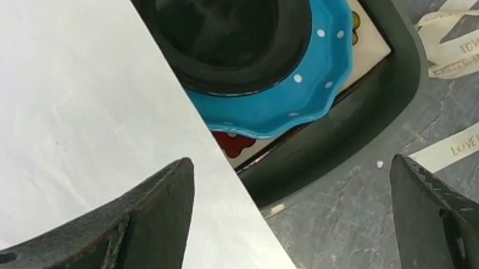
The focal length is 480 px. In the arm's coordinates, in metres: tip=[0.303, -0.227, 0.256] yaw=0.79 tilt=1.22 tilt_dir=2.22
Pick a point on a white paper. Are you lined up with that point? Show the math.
White paper: pixel (44, 102)
Going straight down, the gripper lands at: (180, 225)
Offset right in the picture ≈ -0.099 m
Offset up in the picture ≈ 0.070 m
Picture right, in the arm's axes = (cos(yaw), sin(yaw)) = (cos(0.79), sin(0.79)) = (0.704, 0.710)
Picture up, in the arm's axes = (-sin(yaw), cos(yaw)) = (-0.710, 0.704)
Move = offset right × picture right + offset up × picture up = -0.099 × (0.704, 0.710) + 0.070 × (-0.710, 0.704) = (-0.119, -0.021) m
Target = tip + move = (0.303, -0.227) + (-0.119, -0.021) = (0.184, -0.248) m
Distance to move = √((-0.119)² + (-0.021)²) = 0.121 m
Lined up (within 0.02 m)? 0.121 ≥ 0.02, so no
